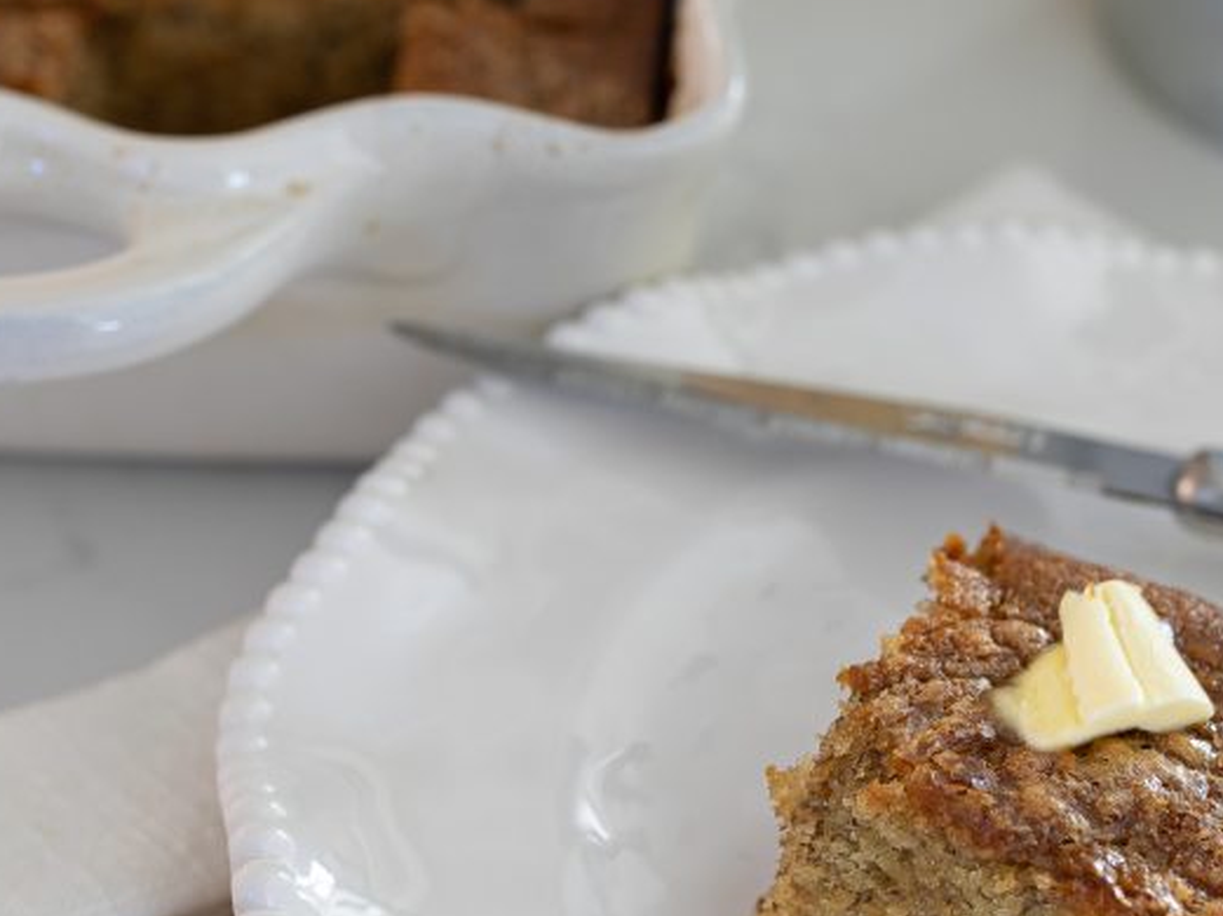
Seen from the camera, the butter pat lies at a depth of 477 millimeters.
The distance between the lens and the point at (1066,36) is 702 millimeters.
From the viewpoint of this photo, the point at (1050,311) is 579 millimeters away.
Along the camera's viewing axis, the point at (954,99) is 690 millimeters out.
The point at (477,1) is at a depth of 607 millimeters.
